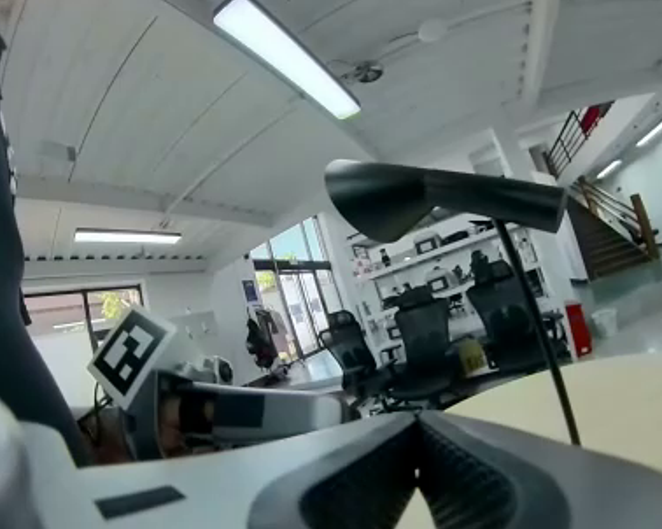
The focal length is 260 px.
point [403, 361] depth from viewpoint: 91 inches
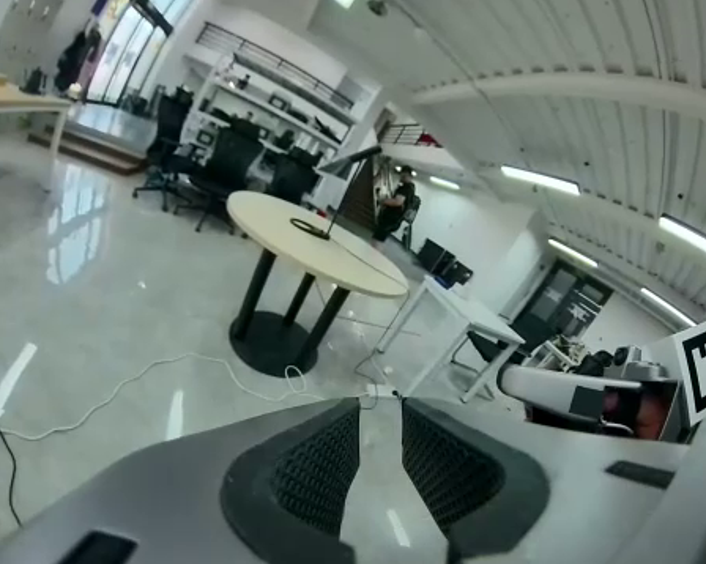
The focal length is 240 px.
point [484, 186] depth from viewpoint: 178 inches
